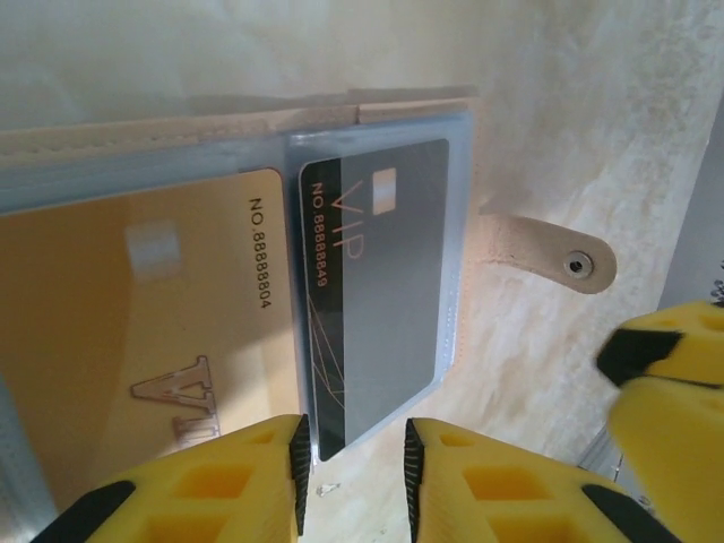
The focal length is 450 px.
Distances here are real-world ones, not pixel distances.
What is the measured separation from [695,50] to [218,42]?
1.202 feet

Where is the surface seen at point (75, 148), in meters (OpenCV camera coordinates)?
(-0.047, -0.021, 0.074)

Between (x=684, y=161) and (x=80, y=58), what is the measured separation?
0.461 meters

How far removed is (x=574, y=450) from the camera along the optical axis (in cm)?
40.3

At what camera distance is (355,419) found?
0.137 metres

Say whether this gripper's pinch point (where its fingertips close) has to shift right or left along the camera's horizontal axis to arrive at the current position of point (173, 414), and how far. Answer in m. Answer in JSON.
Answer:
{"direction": "left", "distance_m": 0.038}

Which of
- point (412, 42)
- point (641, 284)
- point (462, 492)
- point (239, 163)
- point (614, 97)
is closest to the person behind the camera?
point (462, 492)

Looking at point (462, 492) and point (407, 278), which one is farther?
point (407, 278)

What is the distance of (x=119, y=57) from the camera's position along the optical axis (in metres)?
0.075

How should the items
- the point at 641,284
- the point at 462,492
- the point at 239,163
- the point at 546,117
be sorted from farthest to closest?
the point at 641,284, the point at 546,117, the point at 239,163, the point at 462,492

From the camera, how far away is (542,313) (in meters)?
0.247

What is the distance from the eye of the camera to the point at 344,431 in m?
0.135

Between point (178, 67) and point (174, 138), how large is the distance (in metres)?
0.013

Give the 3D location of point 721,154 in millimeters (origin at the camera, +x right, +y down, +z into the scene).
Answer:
(396, -130, 475)

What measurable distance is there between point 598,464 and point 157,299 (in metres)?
0.527

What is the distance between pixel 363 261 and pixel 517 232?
3.29 inches

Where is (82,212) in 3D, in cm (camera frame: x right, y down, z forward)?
(-4.3, -1.0, 7.0)

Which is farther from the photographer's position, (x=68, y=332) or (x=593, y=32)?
(x=593, y=32)

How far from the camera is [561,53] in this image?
18.0 centimetres

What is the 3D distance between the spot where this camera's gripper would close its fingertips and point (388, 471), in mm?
96

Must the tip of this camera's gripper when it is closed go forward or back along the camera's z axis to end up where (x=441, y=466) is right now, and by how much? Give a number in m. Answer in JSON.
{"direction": "back", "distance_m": 0.025}

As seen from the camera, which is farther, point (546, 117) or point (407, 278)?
point (546, 117)

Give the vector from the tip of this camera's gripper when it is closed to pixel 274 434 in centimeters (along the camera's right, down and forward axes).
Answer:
(-1.5, -0.5, -1.3)

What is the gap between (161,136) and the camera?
8.3cm

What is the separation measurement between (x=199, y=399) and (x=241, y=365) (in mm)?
11

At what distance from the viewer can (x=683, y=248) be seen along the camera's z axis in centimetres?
51.4

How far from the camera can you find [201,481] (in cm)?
7.0
